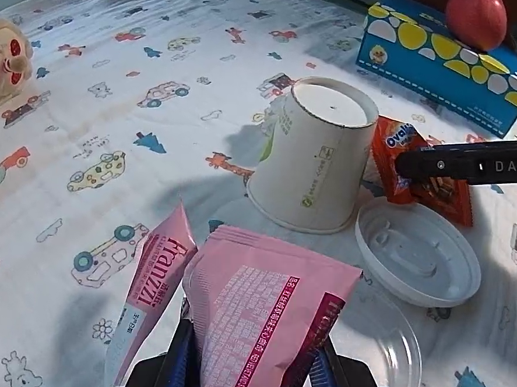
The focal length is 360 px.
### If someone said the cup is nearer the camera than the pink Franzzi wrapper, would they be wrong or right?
wrong

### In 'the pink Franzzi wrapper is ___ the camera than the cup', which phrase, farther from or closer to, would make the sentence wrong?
farther from

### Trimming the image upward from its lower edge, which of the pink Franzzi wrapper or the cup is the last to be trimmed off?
the cup

